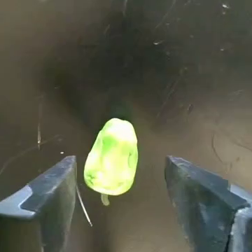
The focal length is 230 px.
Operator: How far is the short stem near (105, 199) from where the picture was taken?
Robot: 6.2 inches
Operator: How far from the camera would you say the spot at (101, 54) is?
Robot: 4.5 inches
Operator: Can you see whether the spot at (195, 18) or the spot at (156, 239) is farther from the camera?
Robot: the spot at (156, 239)
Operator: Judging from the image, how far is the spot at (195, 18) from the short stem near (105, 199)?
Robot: 4.8 inches
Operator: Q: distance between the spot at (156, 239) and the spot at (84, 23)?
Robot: 6.2 inches
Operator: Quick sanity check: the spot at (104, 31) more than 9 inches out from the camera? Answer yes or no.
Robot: no
